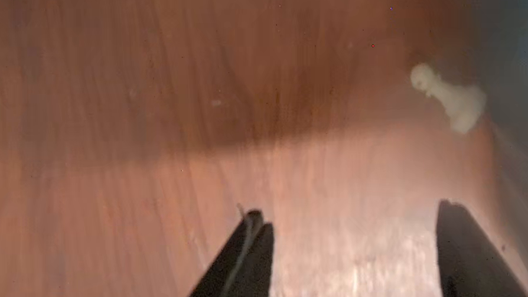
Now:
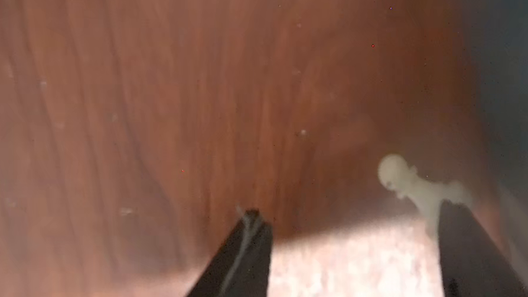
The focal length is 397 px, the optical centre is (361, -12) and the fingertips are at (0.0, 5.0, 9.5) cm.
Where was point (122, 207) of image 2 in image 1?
[213, 99]
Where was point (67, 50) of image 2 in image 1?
out of view
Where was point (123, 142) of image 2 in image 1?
[214, 48]
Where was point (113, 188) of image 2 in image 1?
[207, 84]
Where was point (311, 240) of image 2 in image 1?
[358, 130]
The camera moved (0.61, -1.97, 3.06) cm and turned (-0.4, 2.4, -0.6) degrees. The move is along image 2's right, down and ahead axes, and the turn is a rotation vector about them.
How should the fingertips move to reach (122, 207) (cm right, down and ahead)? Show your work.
Same point in image 1: (213, 99)
Lens distortion: small
With the camera's turn undone = (213, 99) rotated by (0.4, -2.4, 0.6) degrees = (193, 96)
Parallax in y = 96 - 207 = -111 px
Pixels from centre = 96 - (-12) = 108 px
Depth = (focal length × move down - pixels from centre × move ahead) / parallax = (397 × (-1.97) - 108 × 3.06) / (-111) = (-782.09 - 330.48) / (-111) = -1112.57 / (-111) = 10.0 cm
Right of the camera ≈ -6.0 cm
Down from the camera ≈ 5.2 cm
From the fingertips = (right, down, depth) - fingertips = (-6.0, 5.2, 10.0) - (0.0, 5.0, 9.5) = (-6.0, 0.2, 0.5) cm
Is that point where the fingertips would close? no
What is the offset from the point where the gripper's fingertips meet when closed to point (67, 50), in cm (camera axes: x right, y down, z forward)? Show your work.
Same point in image 1: out of view, so can't triangulate
Depth ≈ 10.2 cm
Right of the camera = (x - centre x) × depth / focal length = (67 - 361) × 10.2 / 397 = -7.6 cm
Down from the camera = (y - centre y) × depth / focal length = (50 - (-12)) × 10.2 / 397 = 1.6 cm
From the fingertips = (right, down, depth) - fingertips = (-7.6, 1.6, 10.2) - (0.0, 5.0, 9.5) = (-7.6, -3.4, 0.7) cm
Is that point where the fingertips would close? no
